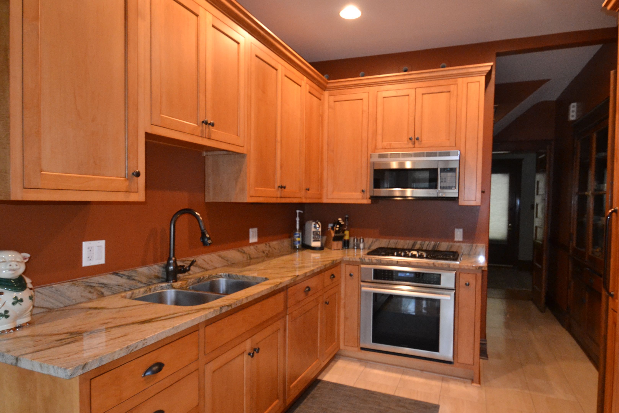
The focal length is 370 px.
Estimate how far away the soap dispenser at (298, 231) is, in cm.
355.1
